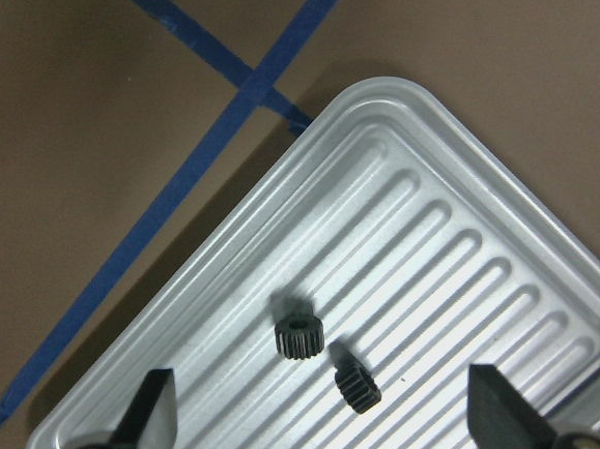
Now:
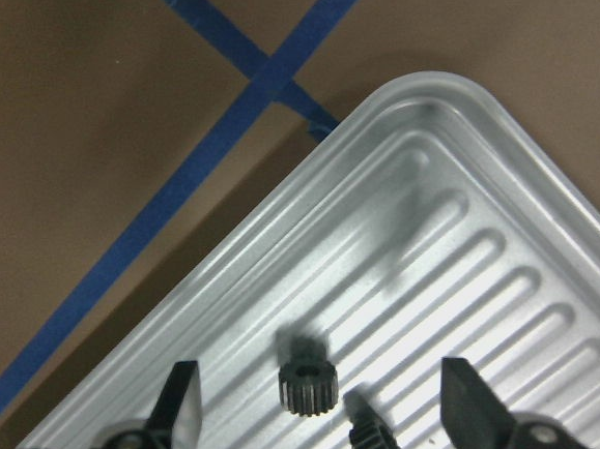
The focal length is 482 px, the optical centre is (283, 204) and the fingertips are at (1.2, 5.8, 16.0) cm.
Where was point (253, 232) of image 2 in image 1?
[247, 213]
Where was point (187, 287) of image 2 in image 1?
[194, 262]
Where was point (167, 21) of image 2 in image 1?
[169, 45]
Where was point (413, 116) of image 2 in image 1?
[372, 112]
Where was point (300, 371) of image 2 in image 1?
[293, 325]
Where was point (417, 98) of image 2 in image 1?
[373, 98]
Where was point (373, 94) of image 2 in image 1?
[338, 97]
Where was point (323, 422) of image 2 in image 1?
[313, 370]
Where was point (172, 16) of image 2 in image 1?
[173, 40]
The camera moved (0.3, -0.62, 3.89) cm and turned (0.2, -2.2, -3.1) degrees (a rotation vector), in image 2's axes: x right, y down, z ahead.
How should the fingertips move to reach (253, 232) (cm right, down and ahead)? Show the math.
Match in image 1: (247, 213)
Lens distortion: small
Without the rotation = (247, 213) rotated by (-0.2, 2.2, 3.1) degrees = (265, 213)
Shift in y = 213 − 232 = -19 px
Pixels from centre = 213 − 204 = 9 px
Depth = (focal length × move down − pixels from centre × move ahead) ÷ shift = (482 × (-0.62) − 9 × 3.89) ÷ (-19) = (-298.84 − 35.01) ÷ (-19) = -333.85 ÷ (-19) = 17.6 cm
Right of the camera = (x − centre x) × depth ÷ focal length = (253 − 283) × 17.6 ÷ 482 = -1.1 cm
Down from the camera = (y − centre y) × depth ÷ focal length = (232 − 204) × 17.6 ÷ 482 = 1.0 cm
From the fingertips = (right, down, depth) − fingertips = (-1.1, 1.0, 17.6) − (1.2, 5.8, 16.0) = (-2.3, -4.8, 1.6) cm
Would the fingertips close on that exact spot? no
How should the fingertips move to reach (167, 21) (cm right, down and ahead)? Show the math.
Match in image 1: (169, 45)
Lens distortion: small
Without the rotation = (169, 45) rotated by (-0.2, 2.2, 3.1) degrees = (197, 43)
Shift in x = 197 − 167 = 30 px
Pixels from centre = 197 − 283 = -86 px
Depth = (focal length × move right − pixels from centre × move ahead) ÷ shift = (482 × 0.3 − (-86) × 3.89) ÷ 30 = (144.6 − (-334.54)) ÷ 30 = 479.14 ÷ 30 = 16.0 cm
Right of the camera = (x − centre x) × depth ÷ focal length = (167 − 283) × 16.0 ÷ 482 = -3.9 cm
Down from the camera = (y − centre y) × depth ÷ focal length = (21 − 204) × 16.0 ÷ 482 = -6.1 cm
From the fingertips = (right, down, depth) − fingertips = (-3.9, -6.1, 16.0) − (1.2, 5.8, 16.0) = (-5.1, -11.9, 0.0) cm
Would the fingertips close on that exact spot? no
